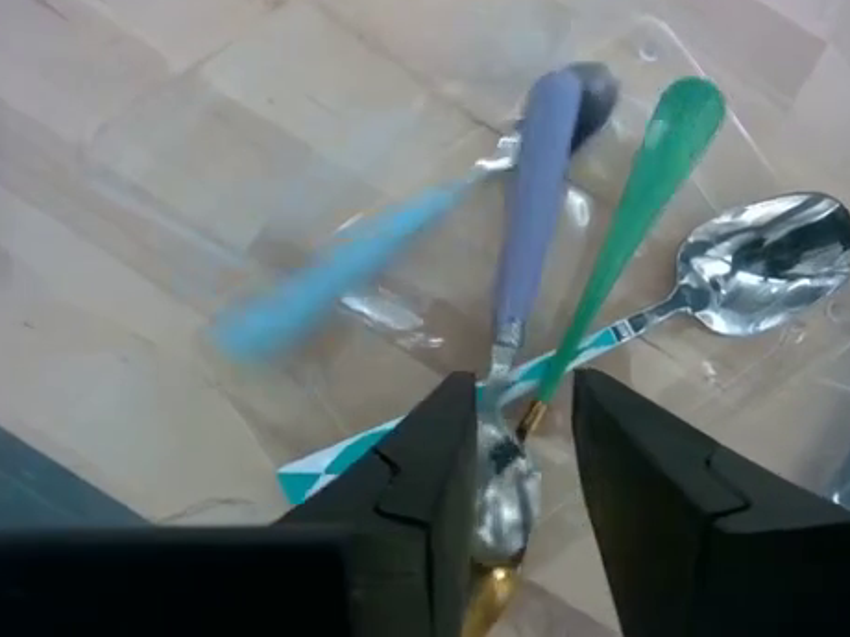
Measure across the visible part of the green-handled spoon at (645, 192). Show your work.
Real span ≈ 13.1 cm
Edge pixels: (538, 390), (707, 81)
Span in the image = √((707 − 538)² + (390 − 81)²) = 352 px
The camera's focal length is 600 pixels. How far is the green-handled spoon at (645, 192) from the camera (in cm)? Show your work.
Depth = focal length × real span ÷ span in the image = 600 × 13.1 ÷ 352 = 22.3 cm
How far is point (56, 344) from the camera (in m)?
0.223
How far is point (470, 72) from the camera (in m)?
0.234
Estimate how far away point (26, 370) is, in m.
0.222
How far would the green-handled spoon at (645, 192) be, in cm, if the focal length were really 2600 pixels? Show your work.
Depth = focal length × real span ÷ span in the image = 2600 × 13.1 ÷ 352 = 96.8 cm
